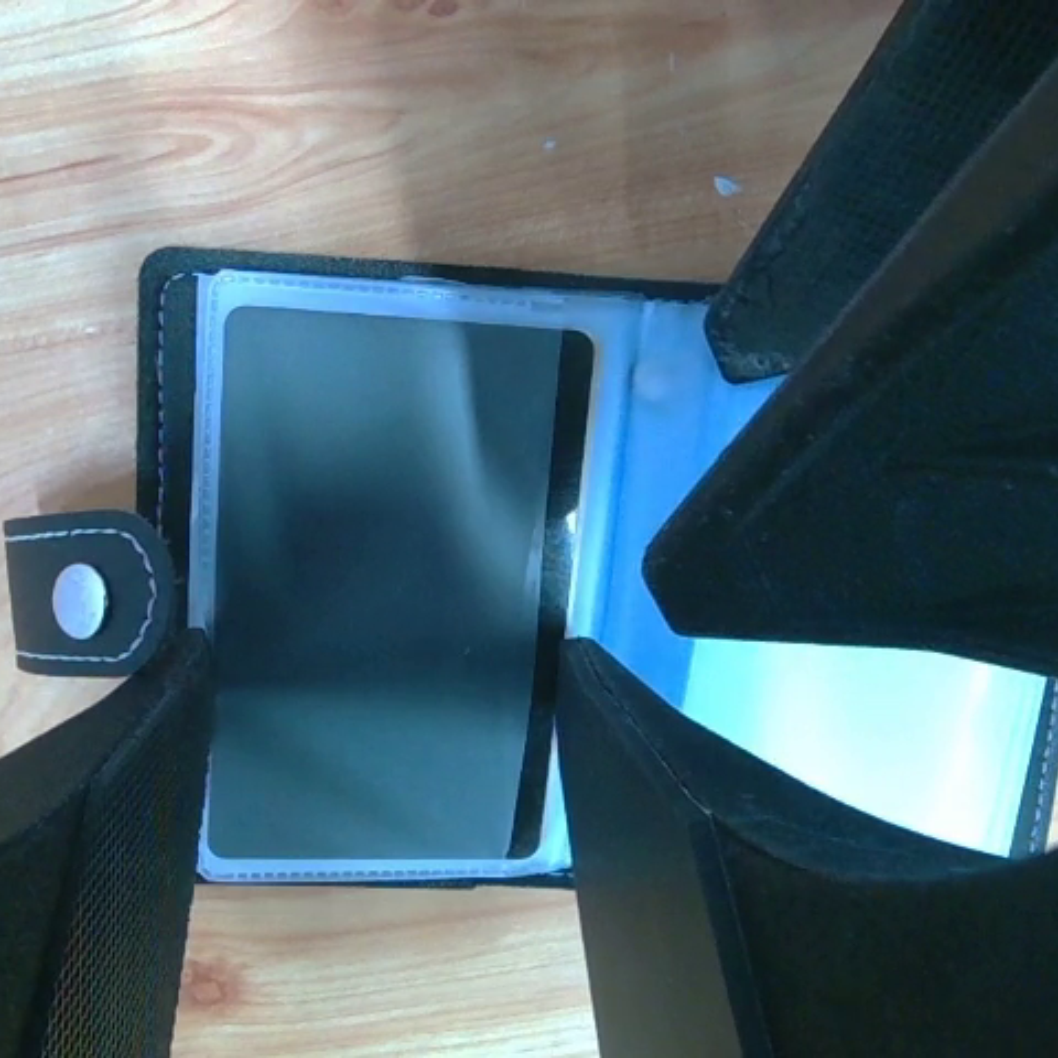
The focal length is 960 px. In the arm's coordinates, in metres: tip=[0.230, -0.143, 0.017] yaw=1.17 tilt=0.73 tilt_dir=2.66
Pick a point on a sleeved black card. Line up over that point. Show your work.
Sleeved black card: pixel (391, 510)
Where the gripper would land: (399, 654)
Offset right in the picture ≈ -0.002 m
Offset up in the picture ≈ 0.023 m
Picture right, in the arm's axes = (cos(yaw), sin(yaw)) = (cos(1.17), sin(1.17)) = (0.390, 0.921)
Picture up, in the arm's axes = (-sin(yaw), cos(yaw)) = (-0.921, 0.390)
Move = offset right × picture right + offset up × picture up = -0.002 × (0.390, 0.921) + 0.023 × (-0.921, 0.390) = (-0.022, 0.007) m
Goal = tip + move = (0.230, -0.143) + (-0.022, 0.007) = (0.208, -0.136) m
Distance to move = √((-0.022)² + 0.007²) = 0.023 m
Lined up already (within 0.02 m)? 0.023 ≥ 0.02, so no
